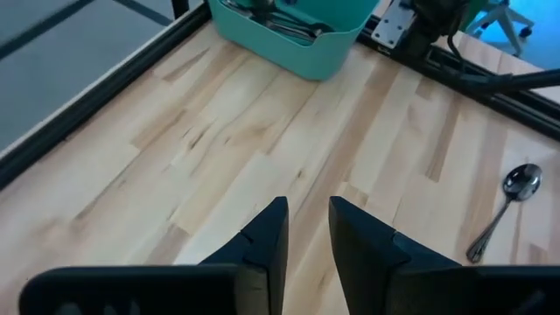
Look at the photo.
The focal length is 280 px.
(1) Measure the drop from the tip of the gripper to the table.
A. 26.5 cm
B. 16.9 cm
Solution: A. 26.5 cm
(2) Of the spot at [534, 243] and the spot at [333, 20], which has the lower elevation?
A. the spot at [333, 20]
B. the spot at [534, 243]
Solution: B. the spot at [534, 243]
